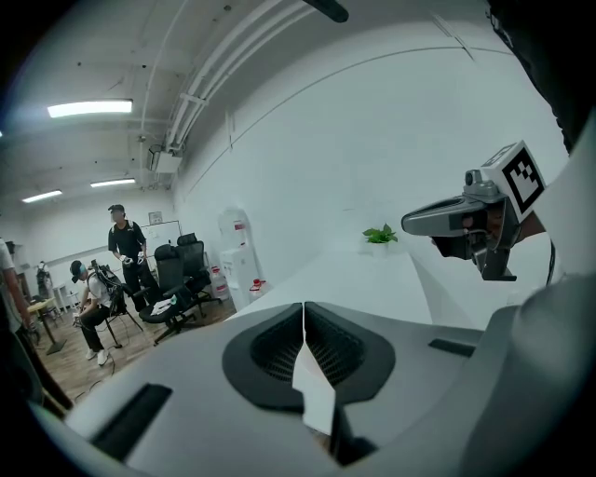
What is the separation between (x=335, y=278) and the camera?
0.684 meters

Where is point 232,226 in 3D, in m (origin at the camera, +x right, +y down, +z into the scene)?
(-0.740, -0.112, 1.484)

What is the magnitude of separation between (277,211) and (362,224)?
0.715 m

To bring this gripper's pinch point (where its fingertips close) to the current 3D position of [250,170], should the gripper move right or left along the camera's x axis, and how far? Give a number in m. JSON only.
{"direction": "left", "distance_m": 0.502}

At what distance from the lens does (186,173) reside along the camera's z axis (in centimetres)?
221.8

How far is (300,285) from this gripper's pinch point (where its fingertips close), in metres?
0.601

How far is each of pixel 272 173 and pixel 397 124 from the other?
101.9 centimetres

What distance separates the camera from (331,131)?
0.845 metres

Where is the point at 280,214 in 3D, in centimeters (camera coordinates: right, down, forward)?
(-15.7, -19.4, 121.9)

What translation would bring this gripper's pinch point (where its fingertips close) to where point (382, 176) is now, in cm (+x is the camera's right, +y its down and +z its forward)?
(50.7, -42.5, 64.5)

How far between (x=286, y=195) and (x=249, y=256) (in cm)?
82.7

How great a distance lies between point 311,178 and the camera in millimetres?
1003

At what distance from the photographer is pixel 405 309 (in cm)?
33.1

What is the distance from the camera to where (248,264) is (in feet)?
4.921

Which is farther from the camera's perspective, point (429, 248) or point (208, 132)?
point (208, 132)

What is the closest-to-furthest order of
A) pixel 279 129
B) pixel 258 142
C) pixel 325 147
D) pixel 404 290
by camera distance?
pixel 404 290 < pixel 325 147 < pixel 279 129 < pixel 258 142

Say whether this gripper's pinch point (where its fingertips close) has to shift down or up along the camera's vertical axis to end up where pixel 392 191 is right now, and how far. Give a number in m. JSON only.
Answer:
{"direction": "up", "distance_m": 0.329}

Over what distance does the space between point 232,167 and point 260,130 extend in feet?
1.779

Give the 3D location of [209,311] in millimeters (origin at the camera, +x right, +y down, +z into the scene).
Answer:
(-1383, 1158, 1811)

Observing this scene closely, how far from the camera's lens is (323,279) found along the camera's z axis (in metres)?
0.692

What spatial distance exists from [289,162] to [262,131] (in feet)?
1.602

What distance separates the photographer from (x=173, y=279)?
1.275m

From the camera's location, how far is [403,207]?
28.46 inches

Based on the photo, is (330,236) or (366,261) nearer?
(366,261)

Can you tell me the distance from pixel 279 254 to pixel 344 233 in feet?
2.106

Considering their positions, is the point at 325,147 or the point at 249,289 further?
the point at 249,289

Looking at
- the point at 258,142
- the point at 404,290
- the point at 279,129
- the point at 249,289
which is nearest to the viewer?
the point at 404,290
